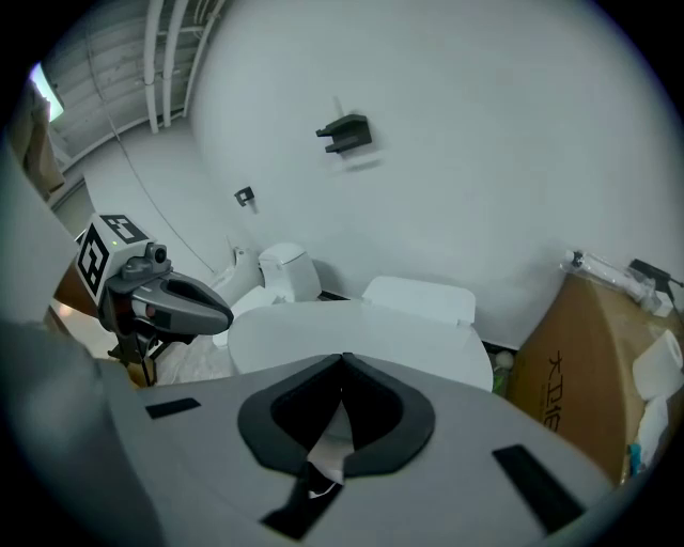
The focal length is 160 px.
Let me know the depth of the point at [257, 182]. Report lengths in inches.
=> 41.6 in
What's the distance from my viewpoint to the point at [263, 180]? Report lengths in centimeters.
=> 99.4 cm
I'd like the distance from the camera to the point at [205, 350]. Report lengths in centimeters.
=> 128.1 cm
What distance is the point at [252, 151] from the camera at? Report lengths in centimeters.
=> 86.6 cm
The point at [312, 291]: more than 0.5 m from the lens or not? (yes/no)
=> yes
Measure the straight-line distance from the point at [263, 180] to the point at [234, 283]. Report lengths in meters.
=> 1.079 m
